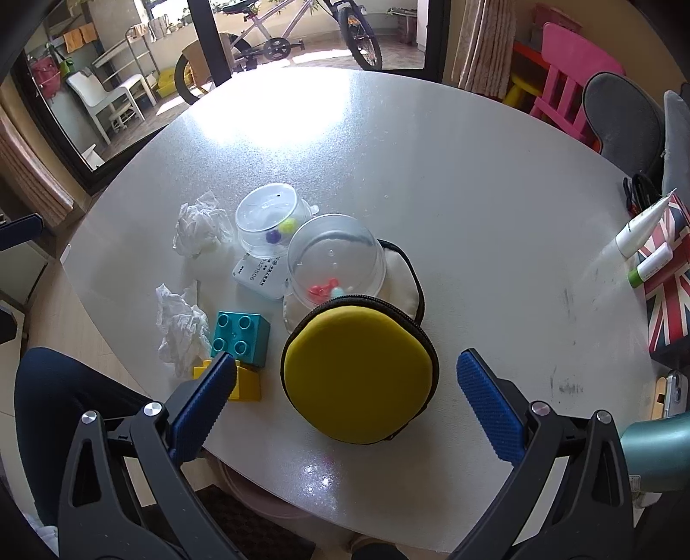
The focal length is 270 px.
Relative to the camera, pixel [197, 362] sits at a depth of 15.1 cm.
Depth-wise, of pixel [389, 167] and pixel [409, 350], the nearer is pixel [409, 350].
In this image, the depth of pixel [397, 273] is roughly 15.8 cm.
